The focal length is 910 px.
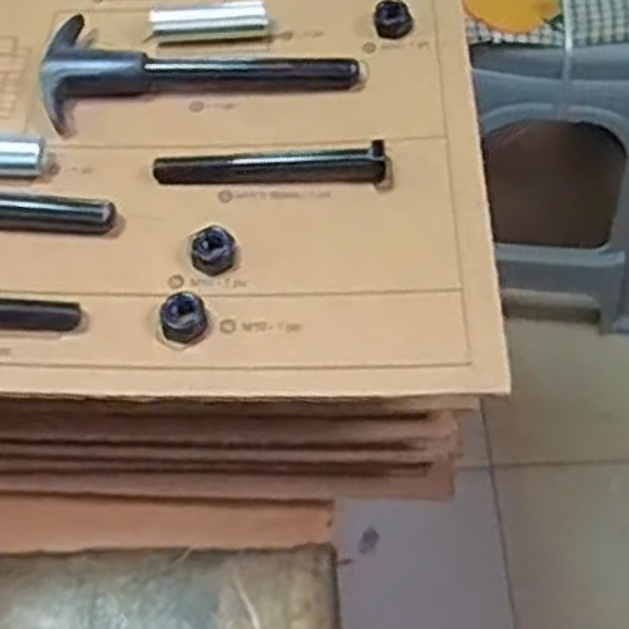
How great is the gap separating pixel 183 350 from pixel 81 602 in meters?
0.168

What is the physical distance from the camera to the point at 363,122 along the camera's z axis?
14.25 inches

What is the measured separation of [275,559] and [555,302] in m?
0.930

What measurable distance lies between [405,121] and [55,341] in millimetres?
157

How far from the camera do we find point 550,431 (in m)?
1.292

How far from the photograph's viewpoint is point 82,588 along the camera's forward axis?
435 mm

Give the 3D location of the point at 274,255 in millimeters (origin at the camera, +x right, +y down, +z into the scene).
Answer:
(-15, -23, 338)

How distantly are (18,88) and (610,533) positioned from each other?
3.304 ft

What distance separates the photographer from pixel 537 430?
1291 mm

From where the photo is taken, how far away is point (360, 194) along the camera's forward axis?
348 millimetres

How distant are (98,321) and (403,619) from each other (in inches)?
33.70

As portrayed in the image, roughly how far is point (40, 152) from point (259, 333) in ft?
0.370

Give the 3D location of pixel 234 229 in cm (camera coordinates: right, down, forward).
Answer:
(-3.0, -3.3, 34.2)

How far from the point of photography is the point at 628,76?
950 mm

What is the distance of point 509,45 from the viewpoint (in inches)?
36.43

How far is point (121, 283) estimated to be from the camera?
332 mm

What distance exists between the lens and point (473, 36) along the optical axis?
929mm

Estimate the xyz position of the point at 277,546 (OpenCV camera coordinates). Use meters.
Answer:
(-0.016, 0.100, 0.437)
